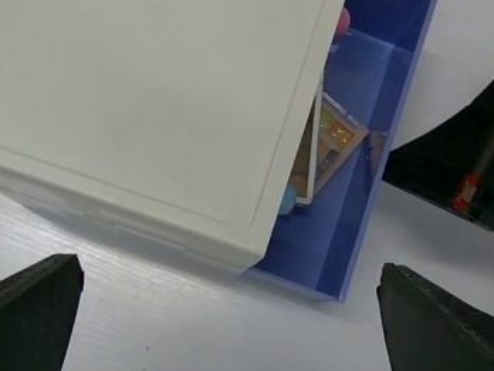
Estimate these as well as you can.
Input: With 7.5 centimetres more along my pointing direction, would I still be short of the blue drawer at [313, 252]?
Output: yes
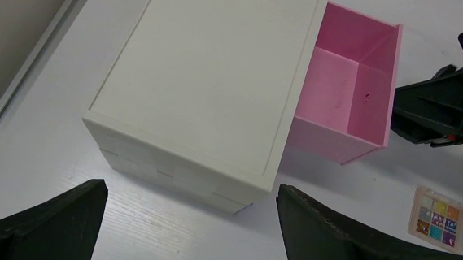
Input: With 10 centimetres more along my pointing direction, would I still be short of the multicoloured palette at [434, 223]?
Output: yes
